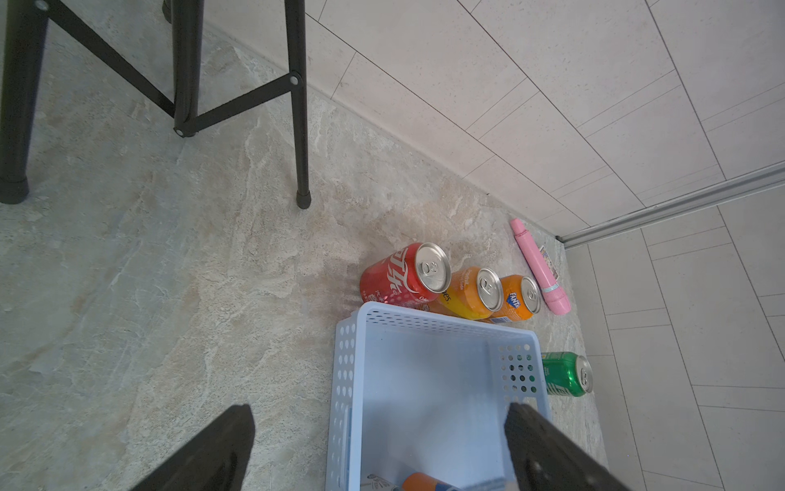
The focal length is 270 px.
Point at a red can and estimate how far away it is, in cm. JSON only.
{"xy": [407, 280], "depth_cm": 29.1}
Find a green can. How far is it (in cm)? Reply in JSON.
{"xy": [568, 369], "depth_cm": 42.0}
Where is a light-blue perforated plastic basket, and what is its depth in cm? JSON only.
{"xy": [431, 374], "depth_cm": 39.5}
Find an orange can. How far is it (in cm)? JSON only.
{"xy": [521, 290], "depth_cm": 38.7}
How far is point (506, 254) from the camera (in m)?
0.610
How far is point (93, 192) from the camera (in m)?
0.240
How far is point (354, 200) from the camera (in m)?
0.403
